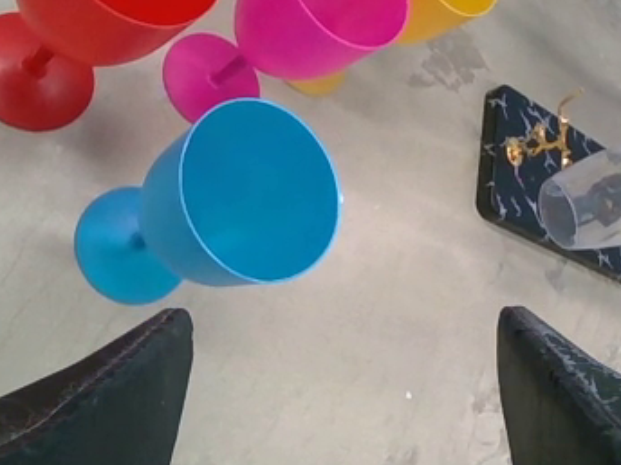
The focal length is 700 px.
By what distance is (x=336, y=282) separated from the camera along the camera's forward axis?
54.0 cm

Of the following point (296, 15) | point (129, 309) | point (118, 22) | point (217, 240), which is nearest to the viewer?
point (118, 22)

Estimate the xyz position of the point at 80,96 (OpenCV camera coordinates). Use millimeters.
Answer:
(-142, -85, 449)

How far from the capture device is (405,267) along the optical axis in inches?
22.86

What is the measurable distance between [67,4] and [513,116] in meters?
0.477

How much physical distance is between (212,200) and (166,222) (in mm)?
86

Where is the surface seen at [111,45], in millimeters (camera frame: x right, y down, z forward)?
(-89, -84, 320)

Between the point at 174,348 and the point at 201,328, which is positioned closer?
the point at 174,348

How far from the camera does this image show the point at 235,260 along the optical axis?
389 millimetres

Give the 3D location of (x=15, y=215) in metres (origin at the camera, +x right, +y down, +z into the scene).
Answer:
(-0.169, -0.010, 0.421)

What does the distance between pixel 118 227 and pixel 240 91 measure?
140mm

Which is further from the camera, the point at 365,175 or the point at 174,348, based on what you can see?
the point at 365,175

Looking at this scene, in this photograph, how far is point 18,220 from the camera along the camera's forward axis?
16.61 inches

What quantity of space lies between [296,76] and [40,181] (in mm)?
164

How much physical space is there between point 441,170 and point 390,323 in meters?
0.154

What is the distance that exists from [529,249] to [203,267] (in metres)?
0.446

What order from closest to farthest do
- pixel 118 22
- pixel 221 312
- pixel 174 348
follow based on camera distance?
pixel 174 348 < pixel 118 22 < pixel 221 312

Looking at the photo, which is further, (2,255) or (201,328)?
(201,328)

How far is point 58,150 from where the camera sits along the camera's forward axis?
0.441 meters

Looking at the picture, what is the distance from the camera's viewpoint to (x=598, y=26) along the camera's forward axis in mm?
834

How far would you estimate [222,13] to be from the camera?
52.5 cm

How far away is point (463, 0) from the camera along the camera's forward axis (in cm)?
46.7

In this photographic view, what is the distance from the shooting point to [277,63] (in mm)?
404
